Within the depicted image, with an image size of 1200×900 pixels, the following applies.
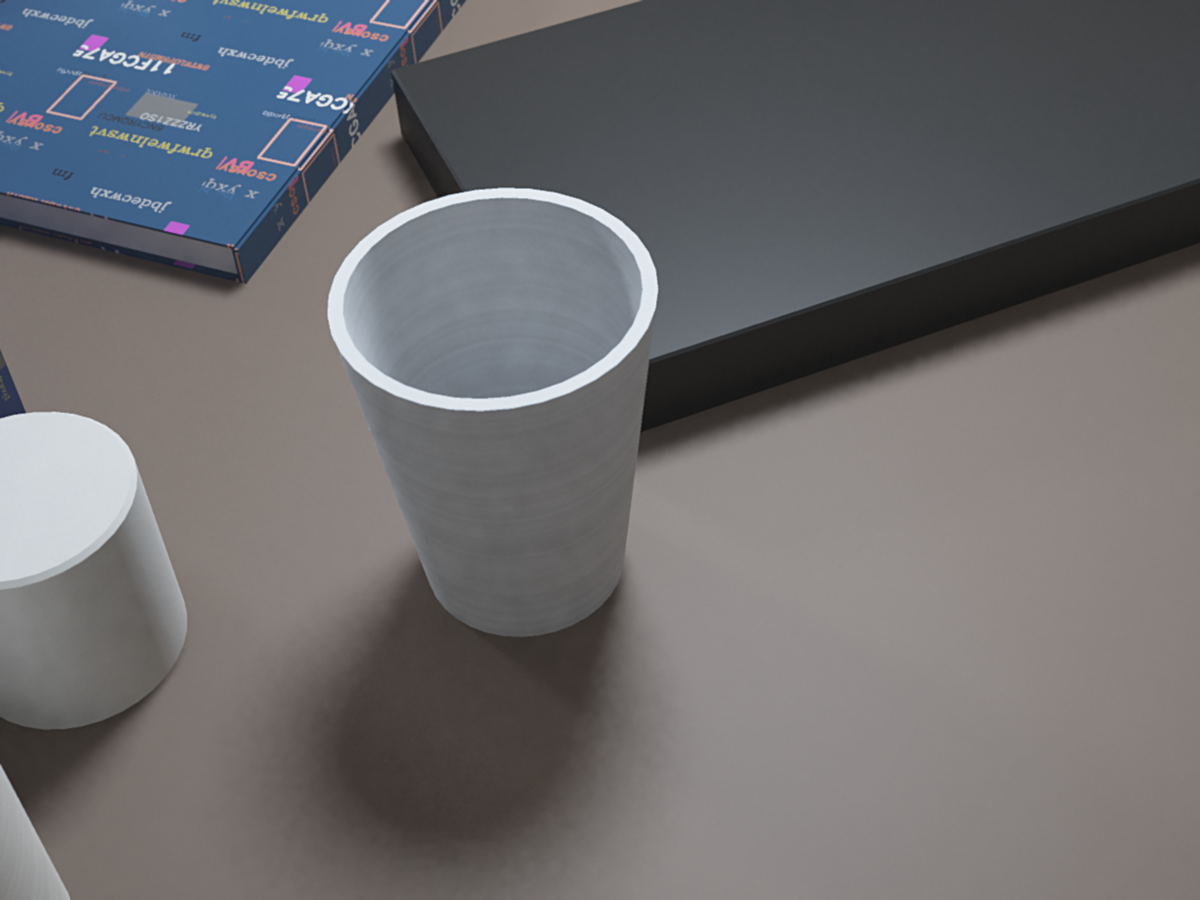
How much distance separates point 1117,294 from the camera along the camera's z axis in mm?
476

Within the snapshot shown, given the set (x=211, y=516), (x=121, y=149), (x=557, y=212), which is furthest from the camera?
(x=121, y=149)

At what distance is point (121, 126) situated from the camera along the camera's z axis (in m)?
0.527

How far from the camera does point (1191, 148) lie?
478 millimetres

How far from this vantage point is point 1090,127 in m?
0.487

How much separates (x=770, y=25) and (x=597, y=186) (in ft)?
0.289

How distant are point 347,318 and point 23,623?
0.300ft

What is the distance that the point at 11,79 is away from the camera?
0.547 m

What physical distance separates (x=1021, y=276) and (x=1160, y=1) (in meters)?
0.118

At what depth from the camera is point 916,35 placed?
0.520 m

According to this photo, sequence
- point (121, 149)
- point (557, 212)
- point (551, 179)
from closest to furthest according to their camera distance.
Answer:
point (557, 212) → point (551, 179) → point (121, 149)

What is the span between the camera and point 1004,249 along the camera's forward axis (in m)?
0.457

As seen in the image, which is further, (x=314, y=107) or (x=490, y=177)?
(x=314, y=107)

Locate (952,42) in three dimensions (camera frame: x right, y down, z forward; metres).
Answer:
(0.101, -0.117, 0.517)

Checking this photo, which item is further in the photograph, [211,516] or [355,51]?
[355,51]

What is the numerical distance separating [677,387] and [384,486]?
7.6 cm

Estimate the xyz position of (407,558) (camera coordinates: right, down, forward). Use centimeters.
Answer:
(-4.6, 2.6, 42.6)

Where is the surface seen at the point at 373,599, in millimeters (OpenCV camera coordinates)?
(-53, 35, 418)

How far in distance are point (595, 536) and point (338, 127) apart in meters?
0.193

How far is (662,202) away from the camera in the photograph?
474 millimetres

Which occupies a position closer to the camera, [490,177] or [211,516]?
[211,516]

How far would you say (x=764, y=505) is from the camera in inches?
16.99

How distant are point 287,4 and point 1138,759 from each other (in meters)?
0.351
